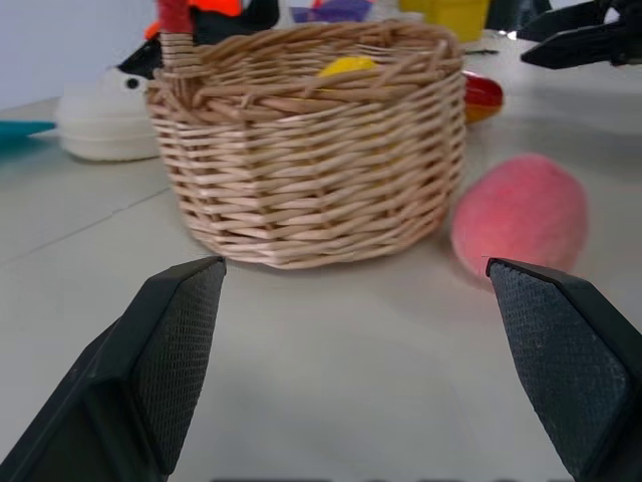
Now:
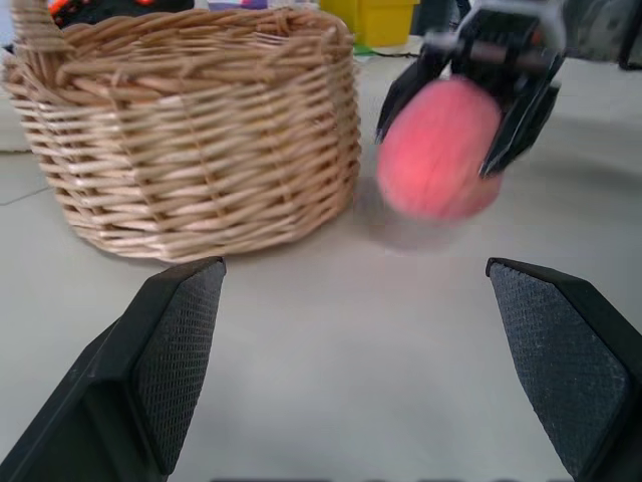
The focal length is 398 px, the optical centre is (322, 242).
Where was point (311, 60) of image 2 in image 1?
[425, 77]
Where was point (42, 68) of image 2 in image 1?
[182, 92]
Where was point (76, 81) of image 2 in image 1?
[209, 103]
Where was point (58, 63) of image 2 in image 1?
[195, 87]
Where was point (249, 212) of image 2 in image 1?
[354, 224]
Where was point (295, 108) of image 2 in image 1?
[406, 125]
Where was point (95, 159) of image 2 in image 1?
[219, 172]
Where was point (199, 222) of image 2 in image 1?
[306, 232]
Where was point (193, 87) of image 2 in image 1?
[312, 107]
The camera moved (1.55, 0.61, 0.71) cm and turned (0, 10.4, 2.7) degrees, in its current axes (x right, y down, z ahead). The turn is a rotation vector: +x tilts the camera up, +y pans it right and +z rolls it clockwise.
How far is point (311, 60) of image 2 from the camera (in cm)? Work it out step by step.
Match in image 1: (425, 77)
Lens distortion: small
Corrected for the turn = (425, 77) rotated by (0, -10.4, -2.7) degrees = (343, 79)
Parallax in x = 343 - 311 = 32 px
Pixels from centre = 343 - 322 = 21 px
Depth = (focal length · move right - pixels from centre · move ahead) / parallax = (398 · 1.55 - 21 · 0.71) / 32 = (616.9 - 14.91) / 32 = 601.99 / 32 = 18.8 cm
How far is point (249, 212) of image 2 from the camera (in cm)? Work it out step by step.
Match in image 1: (354, 224)
Lens distortion: small
Corrected for the turn = (354, 224) rotated by (0, -10.4, -2.7) degrees = (281, 224)
Parallax in x = 281 - 249 = 32 px
Pixels from centre = 281 - 322 = -41 px
Depth = (focal length · move right - pixels from centre · move ahead) / parallax = (398 · 1.55 - (-41) · 0.71) / 32 = (616.9 - (-29.11)) / 32 = 646.01 / 32 = 20.2 cm
